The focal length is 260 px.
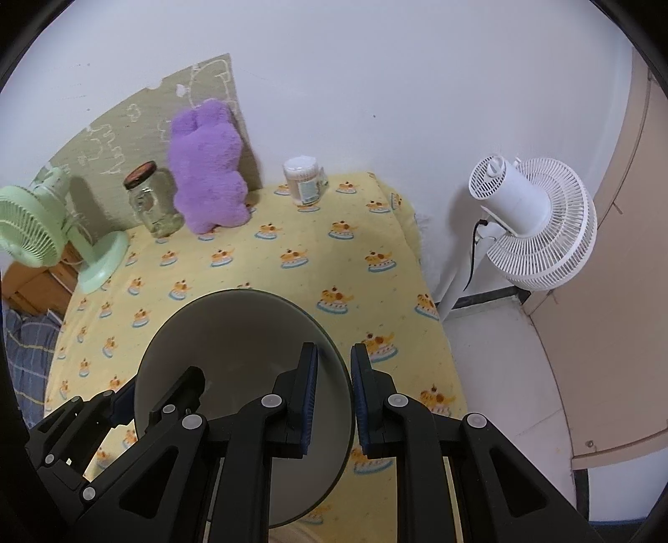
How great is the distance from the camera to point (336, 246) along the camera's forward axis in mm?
356

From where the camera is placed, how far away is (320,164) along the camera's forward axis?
1.487 feet

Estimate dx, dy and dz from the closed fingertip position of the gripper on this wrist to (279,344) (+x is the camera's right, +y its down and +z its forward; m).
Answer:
(-0.031, -0.003, 0.014)

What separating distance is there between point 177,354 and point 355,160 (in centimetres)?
45.3

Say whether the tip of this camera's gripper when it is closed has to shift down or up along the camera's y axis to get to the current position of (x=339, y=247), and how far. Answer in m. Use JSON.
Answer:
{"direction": "up", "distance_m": 0.090}

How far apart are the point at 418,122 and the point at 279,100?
0.259 meters

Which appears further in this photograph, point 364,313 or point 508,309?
point 508,309

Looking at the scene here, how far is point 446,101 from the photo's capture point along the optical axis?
360mm

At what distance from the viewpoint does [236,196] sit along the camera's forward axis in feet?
1.204

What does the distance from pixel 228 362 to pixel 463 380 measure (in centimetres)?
100.0

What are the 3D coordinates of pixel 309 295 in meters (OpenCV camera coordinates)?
(-0.027, 0.011, 0.313)

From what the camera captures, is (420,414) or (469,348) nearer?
(420,414)

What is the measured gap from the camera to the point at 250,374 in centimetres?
15.4

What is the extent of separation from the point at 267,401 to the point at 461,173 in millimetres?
607

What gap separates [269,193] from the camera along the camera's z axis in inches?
17.76

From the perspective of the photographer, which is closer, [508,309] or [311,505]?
[311,505]

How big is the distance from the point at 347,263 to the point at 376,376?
0.250 meters

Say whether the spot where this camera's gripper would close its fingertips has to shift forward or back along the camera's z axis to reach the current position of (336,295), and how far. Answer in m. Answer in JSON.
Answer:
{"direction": "forward", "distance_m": 0.181}

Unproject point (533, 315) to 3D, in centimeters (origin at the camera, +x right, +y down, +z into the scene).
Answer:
(97.1, 14.3, 95.4)

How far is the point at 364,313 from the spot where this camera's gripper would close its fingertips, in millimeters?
168

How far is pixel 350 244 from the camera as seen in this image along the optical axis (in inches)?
13.99

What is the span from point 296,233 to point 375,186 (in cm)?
17.4

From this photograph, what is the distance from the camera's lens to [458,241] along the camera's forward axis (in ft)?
2.240

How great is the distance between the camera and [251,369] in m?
0.154

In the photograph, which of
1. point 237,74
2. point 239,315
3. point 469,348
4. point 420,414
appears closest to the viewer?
point 420,414

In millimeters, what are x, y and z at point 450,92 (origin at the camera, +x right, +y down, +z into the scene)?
(221, -363, 342)

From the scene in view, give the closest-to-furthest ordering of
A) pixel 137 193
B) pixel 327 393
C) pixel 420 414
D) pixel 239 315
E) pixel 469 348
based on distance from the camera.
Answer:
pixel 420 414
pixel 327 393
pixel 239 315
pixel 137 193
pixel 469 348
